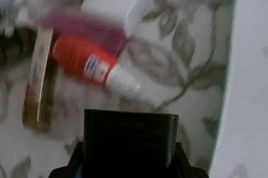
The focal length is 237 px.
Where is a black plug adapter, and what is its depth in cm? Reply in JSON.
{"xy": [128, 161], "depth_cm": 10.0}
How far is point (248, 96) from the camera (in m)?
0.158
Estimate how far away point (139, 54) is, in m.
0.188
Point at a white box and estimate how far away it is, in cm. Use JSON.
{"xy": [117, 4], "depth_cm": 17.6}
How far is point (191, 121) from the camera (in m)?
0.164
